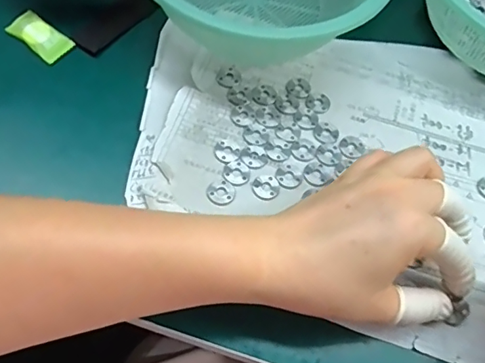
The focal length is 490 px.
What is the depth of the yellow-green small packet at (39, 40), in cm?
34.6
